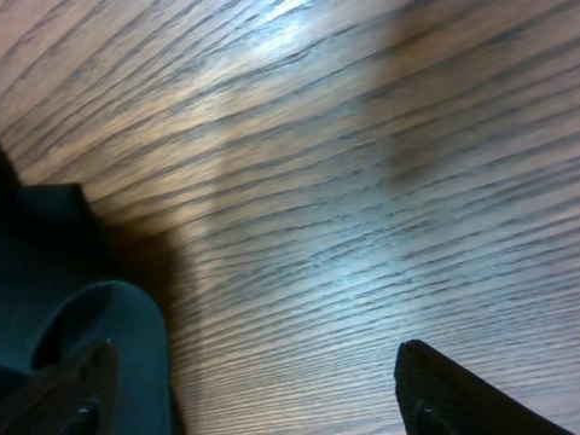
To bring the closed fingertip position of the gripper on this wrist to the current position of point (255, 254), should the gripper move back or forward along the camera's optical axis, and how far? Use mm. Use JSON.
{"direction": "forward", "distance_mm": 50}

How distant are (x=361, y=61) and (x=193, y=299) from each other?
0.110 metres

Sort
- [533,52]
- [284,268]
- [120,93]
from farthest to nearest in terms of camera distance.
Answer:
[284,268] > [120,93] > [533,52]

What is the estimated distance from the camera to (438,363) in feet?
0.262

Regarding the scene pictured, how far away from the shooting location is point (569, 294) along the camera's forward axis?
132 millimetres

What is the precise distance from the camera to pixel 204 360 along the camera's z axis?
0.178 m

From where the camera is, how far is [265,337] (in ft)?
0.538

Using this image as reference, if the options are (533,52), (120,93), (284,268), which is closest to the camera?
(533,52)

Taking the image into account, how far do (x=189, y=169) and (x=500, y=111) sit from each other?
0.310 feet

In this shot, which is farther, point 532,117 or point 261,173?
point 261,173

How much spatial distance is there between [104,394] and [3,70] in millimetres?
115

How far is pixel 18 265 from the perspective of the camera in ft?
0.427

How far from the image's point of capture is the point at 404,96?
111 millimetres

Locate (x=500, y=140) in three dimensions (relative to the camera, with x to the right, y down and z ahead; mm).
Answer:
(58, -21, 113)

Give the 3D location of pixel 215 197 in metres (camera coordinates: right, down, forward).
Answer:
(-0.026, -0.007, 0.136)

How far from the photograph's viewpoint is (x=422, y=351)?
3.40 inches

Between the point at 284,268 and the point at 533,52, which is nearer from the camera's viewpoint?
the point at 533,52

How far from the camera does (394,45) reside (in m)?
0.105

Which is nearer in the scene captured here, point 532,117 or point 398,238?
point 532,117

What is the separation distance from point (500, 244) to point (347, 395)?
9.2cm

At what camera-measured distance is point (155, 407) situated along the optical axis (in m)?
0.178

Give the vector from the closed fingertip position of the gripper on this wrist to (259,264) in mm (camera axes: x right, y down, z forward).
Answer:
(-3, -17, 52)

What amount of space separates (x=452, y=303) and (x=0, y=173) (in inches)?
7.04

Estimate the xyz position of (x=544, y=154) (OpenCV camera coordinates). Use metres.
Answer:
(0.069, -0.017, 0.113)

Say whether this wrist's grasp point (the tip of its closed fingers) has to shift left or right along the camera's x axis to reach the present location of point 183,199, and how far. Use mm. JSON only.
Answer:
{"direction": "left", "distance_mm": 30}

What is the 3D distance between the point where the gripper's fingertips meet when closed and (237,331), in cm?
7.4

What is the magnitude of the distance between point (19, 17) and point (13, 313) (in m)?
0.095
